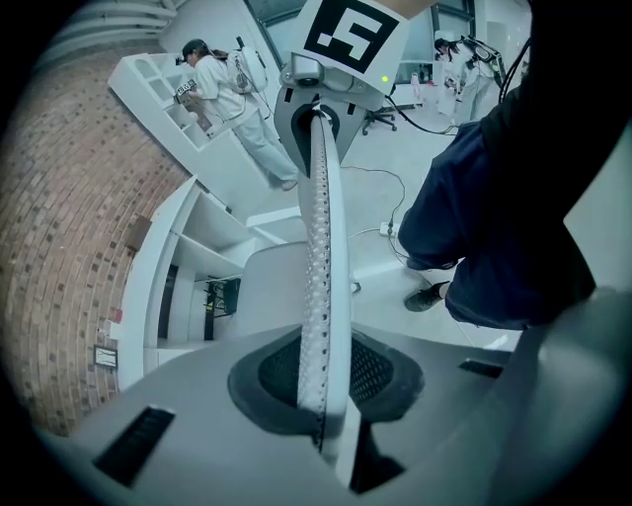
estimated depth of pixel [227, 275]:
101.3 cm
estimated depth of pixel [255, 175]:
125.7 cm
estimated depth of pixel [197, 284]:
95.1 cm
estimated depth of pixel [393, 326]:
68.4 cm
